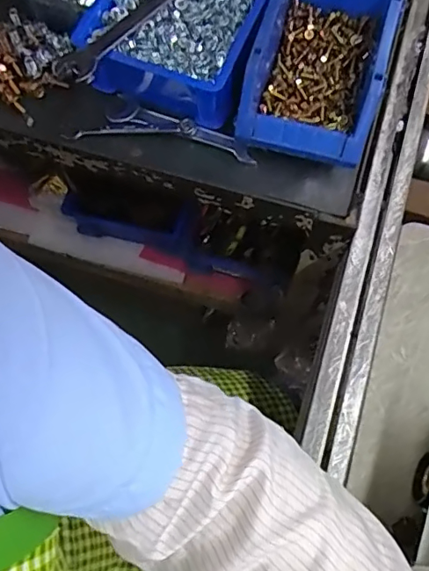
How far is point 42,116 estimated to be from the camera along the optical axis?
0.516 metres

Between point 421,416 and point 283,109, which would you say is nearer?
point 421,416

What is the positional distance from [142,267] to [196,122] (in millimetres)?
408

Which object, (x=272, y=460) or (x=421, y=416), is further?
(x=421, y=416)

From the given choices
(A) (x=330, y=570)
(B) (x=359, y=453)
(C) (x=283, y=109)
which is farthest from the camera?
(C) (x=283, y=109)

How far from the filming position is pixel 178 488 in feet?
0.872

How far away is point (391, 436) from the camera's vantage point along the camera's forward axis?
0.424m

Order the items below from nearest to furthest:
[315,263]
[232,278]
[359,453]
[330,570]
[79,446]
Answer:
[79,446] → [330,570] → [359,453] → [315,263] → [232,278]

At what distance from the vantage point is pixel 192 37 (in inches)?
18.96

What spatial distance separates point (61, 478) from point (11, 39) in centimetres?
45.6

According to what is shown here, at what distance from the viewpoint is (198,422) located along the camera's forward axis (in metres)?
0.277

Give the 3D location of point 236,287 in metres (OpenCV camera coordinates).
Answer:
(0.035, 0.003, 0.848)

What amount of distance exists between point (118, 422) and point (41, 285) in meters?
0.067

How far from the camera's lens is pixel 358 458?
42.0cm

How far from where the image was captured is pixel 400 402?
43.1 centimetres

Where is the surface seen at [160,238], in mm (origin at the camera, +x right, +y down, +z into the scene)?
(-84, -74, 824)

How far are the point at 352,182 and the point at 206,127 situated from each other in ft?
0.480

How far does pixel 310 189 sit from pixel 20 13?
1.074 feet

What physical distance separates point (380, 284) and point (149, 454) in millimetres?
288

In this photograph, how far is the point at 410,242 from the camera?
471mm

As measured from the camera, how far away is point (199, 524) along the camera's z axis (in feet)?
0.901

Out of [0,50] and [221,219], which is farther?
[221,219]

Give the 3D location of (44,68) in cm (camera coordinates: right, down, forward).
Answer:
(-16.4, -21.0, 50.9)
